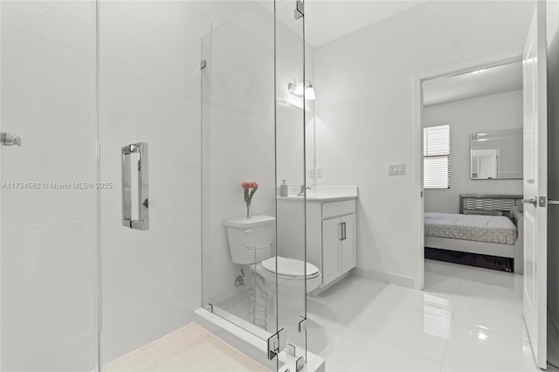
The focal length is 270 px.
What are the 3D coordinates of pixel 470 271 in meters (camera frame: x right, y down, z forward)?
(2.09, 0.93, 2.90)

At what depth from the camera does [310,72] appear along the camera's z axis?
3084 mm

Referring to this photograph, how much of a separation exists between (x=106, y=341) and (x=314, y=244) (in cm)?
143

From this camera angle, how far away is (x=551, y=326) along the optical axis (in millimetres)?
1719

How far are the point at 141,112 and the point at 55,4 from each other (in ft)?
1.68

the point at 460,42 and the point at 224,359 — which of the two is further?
the point at 460,42

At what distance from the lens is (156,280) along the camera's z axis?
1369 millimetres

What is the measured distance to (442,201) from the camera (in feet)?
16.1

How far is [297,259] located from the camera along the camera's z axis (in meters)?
1.32

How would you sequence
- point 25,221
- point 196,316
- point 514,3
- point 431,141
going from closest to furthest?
point 25,221 → point 196,316 → point 514,3 → point 431,141

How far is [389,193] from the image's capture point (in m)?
2.58

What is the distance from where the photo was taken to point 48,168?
109 centimetres

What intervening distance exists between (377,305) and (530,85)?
1802mm

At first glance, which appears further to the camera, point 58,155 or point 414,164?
point 414,164

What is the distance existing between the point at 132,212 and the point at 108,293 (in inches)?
15.1

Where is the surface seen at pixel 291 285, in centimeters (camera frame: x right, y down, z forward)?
(6, 48, 128)

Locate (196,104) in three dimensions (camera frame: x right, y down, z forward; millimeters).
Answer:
(-470, -460, 1494)

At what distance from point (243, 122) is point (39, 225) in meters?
0.97

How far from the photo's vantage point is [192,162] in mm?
1488

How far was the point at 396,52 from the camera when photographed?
255 cm

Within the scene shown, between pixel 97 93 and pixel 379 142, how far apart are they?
232 cm

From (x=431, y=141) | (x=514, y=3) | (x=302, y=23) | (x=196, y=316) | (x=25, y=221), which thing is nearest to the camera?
(x=25, y=221)
